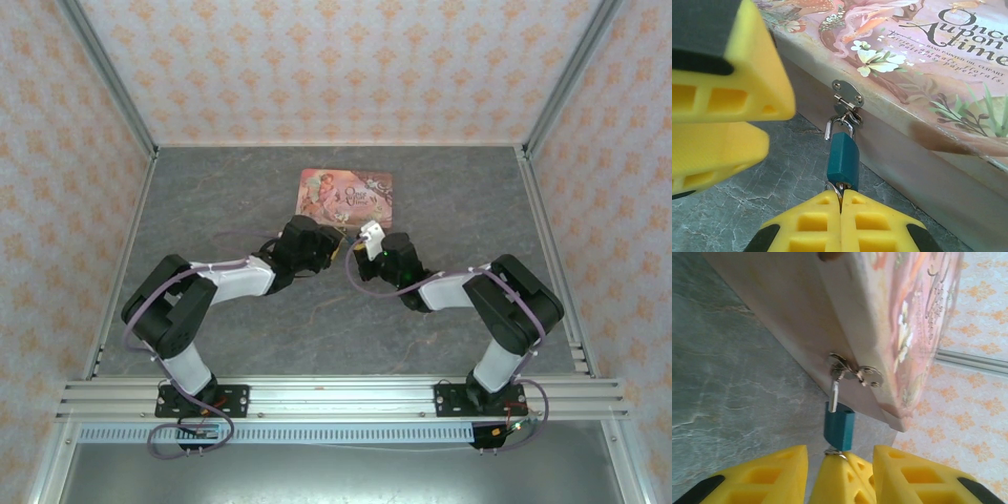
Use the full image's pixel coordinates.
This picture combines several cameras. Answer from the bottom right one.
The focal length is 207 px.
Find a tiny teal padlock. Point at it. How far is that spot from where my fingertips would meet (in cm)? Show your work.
Where the fingertips would meet: pixel (840, 454), depth ≈ 9.4 cm
Tiny teal padlock: pixel (839, 427), depth ≈ 12.5 cm
Forward = object depth − fingertip depth = 12.5 − 9.4 = 3.1 cm
Right of the fingertips ≈ 0.0 cm
Down from the fingertips ≈ -0.5 cm
Total distance = √(forward² + right² + down²) = √(3.1² + 0.0² + (-0.5)²) = 3.1 cm
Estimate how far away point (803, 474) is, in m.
0.084
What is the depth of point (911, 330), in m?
0.122
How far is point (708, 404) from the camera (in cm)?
12.0
